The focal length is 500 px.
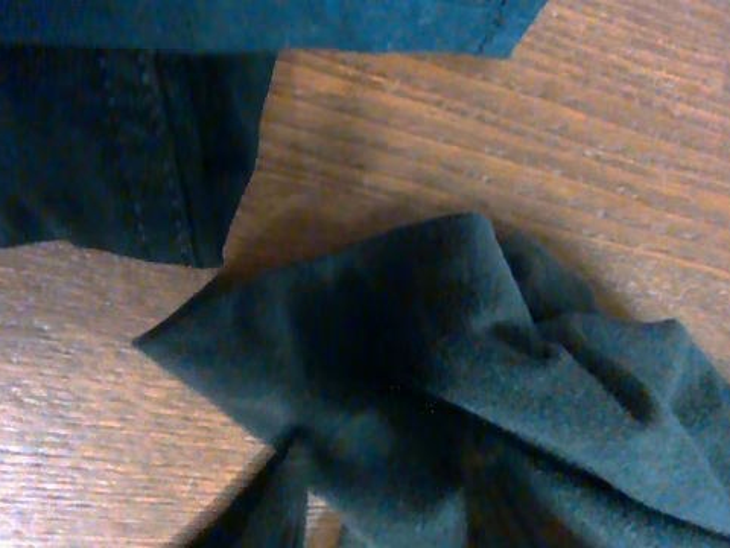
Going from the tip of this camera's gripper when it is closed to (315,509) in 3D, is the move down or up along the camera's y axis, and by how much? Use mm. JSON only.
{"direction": "down", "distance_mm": 26}

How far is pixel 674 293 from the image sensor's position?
0.140 meters

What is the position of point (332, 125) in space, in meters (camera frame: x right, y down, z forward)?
(-0.008, -0.036, 0.120)

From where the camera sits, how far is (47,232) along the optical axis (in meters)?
0.090

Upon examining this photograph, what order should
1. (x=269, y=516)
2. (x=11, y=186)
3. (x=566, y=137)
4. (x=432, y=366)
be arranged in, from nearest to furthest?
(x=269, y=516) < (x=11, y=186) < (x=432, y=366) < (x=566, y=137)

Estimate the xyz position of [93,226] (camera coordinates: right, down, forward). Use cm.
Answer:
(-4.8, -0.8, 9.0)

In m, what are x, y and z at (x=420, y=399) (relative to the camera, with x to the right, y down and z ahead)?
(0.012, 0.028, 0.110)

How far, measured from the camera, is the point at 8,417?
4.47 inches

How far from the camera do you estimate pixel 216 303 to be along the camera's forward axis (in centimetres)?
11.5

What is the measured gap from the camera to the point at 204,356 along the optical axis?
0.371 feet

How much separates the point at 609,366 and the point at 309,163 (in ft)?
0.276

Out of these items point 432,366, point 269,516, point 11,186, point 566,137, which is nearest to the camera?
point 269,516

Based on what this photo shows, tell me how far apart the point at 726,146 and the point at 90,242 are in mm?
167

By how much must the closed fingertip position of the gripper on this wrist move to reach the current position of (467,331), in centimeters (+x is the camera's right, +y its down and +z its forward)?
(1.8, -2.2, 0.9)

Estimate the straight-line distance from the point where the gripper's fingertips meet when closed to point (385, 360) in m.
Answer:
0.023

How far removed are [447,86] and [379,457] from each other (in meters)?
0.091

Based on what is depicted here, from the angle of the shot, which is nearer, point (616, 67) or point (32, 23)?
point (32, 23)

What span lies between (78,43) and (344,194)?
0.062 metres

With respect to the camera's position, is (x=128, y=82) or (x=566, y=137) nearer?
(x=128, y=82)

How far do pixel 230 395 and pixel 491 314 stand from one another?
0.062 m

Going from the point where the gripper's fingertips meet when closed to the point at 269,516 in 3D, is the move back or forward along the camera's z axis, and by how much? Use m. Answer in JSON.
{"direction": "back", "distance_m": 0.031}

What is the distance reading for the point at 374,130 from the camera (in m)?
0.122

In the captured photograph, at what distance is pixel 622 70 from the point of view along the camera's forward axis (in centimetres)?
13.2

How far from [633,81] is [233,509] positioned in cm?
14.2

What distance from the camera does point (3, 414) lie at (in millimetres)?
113

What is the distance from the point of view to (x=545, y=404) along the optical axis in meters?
0.103

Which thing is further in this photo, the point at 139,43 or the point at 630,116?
the point at 630,116
